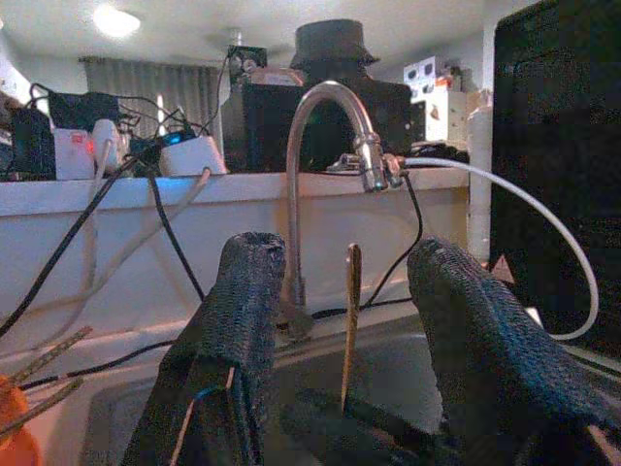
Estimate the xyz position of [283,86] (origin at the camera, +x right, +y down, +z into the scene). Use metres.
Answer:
(-0.050, -0.243, 0.648)

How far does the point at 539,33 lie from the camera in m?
0.496

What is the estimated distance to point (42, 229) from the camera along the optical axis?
1.417 ft

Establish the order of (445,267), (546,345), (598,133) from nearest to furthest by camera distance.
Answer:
1. (546,345)
2. (445,267)
3. (598,133)

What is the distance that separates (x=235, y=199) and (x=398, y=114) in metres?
0.342

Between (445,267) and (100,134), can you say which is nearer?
(445,267)

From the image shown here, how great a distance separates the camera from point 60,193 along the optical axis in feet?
1.424

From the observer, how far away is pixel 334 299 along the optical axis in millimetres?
643

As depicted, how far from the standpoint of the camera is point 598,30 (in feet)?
1.444

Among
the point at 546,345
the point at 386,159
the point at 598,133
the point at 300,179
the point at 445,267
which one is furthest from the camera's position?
the point at 300,179

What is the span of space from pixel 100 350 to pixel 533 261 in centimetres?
58.7

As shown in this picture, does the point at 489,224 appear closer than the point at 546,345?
No

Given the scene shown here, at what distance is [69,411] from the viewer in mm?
408

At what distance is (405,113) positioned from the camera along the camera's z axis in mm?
697

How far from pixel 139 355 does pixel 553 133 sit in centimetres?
60.7

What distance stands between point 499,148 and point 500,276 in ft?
0.637

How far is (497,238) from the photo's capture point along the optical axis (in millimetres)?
594

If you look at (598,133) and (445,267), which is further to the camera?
(598,133)

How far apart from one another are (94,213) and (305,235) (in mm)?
289

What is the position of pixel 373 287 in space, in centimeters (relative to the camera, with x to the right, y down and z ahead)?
(10.2, 9.5, 67.3)

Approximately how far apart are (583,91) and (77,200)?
1.998 ft

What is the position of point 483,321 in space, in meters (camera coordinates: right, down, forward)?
(0.030, 0.016, 0.068)

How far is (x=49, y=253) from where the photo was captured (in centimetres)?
43.7
